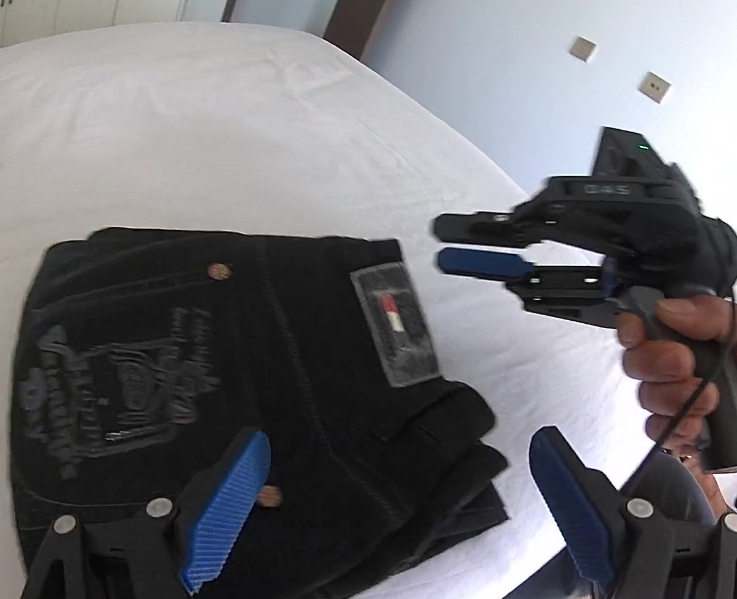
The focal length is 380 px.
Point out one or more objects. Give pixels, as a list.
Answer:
- folded black pants [249,393]

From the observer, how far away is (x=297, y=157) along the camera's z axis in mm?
410

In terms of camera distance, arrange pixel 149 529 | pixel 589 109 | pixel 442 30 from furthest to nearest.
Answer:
pixel 442 30
pixel 589 109
pixel 149 529

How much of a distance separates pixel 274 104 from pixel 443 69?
5.742 ft

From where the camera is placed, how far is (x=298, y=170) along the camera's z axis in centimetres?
39.3

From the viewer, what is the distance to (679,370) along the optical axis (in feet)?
0.407

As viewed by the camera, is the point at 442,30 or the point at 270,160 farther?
the point at 442,30

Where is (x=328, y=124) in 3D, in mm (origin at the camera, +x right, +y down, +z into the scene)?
(-61, -252, 506)

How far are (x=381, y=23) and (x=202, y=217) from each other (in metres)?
2.706

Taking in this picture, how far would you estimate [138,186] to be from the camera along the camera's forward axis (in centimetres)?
30.0

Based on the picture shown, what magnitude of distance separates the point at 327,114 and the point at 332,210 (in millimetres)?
265

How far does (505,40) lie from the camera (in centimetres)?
143.8

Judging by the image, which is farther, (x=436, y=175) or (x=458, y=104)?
(x=458, y=104)

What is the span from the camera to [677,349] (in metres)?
0.126

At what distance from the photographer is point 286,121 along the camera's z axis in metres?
0.474

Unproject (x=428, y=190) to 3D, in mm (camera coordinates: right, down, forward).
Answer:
(71, -133, 445)

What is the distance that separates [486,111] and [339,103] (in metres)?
1.337

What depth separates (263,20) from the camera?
262.3 cm
